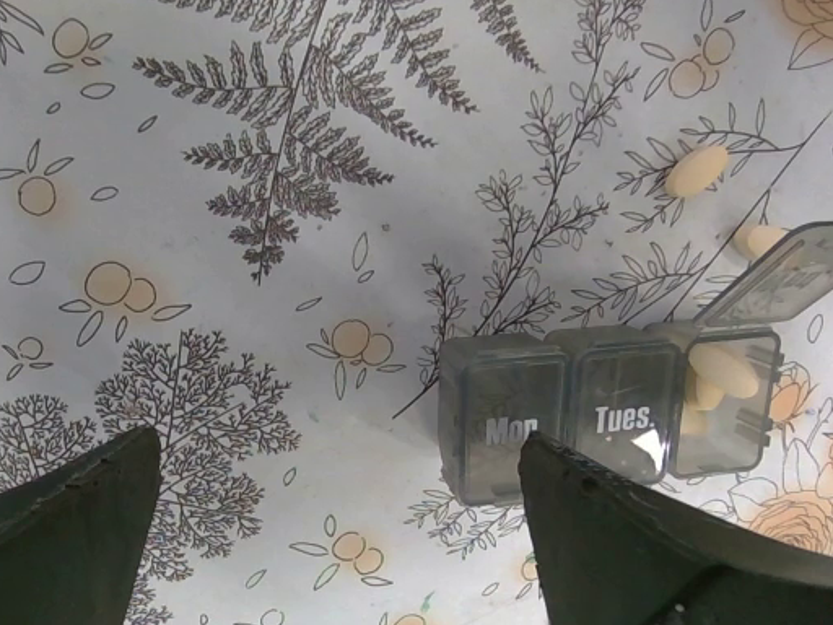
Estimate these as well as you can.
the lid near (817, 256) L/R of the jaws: Right.
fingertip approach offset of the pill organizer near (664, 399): 0.012 metres.
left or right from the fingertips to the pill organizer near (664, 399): Right.
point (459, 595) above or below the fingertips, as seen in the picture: Below.
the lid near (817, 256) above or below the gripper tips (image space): Above.
